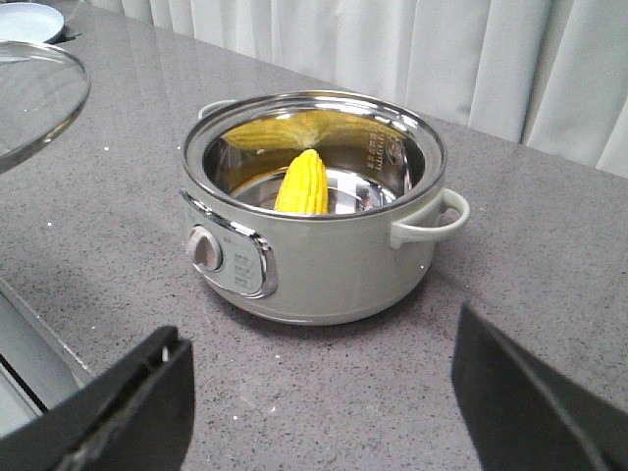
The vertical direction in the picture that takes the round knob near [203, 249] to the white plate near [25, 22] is up.
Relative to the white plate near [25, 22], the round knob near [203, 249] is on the right in the image.
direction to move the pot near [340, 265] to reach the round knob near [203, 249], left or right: left
